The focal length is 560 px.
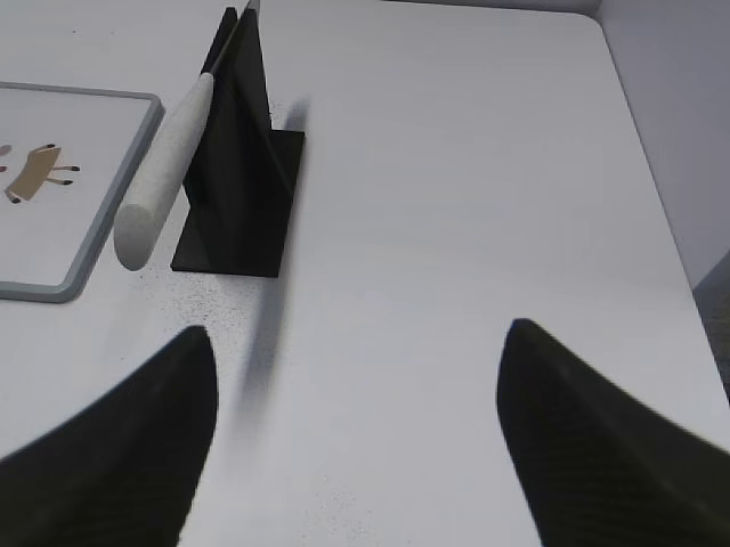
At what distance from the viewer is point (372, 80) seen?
0.541 metres

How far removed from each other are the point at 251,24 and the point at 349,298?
20.3 cm

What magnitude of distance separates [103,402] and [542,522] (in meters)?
0.078

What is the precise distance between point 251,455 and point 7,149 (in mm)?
334

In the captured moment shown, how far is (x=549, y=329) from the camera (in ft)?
1.260

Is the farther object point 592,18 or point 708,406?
point 592,18

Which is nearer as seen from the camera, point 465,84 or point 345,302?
point 345,302

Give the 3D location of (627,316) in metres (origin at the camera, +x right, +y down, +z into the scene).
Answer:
(0.182, 0.044, 0.393)

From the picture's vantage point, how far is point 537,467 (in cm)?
10.2

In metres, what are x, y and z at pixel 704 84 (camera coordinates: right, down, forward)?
(0.245, -0.122, 0.410)

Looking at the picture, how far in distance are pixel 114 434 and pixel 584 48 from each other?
61.3 cm

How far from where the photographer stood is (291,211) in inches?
17.32

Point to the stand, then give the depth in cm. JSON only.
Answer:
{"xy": [245, 171], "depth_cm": 40.0}

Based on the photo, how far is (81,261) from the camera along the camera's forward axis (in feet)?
1.309

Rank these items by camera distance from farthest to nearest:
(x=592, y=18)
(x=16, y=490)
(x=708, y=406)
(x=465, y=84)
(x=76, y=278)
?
1. (x=592, y=18)
2. (x=465, y=84)
3. (x=76, y=278)
4. (x=708, y=406)
5. (x=16, y=490)

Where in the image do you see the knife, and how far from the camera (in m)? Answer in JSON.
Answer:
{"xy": [161, 176], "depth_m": 0.264}

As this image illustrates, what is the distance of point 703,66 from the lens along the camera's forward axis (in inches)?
16.29

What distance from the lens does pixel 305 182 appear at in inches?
18.06

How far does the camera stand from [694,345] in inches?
15.00
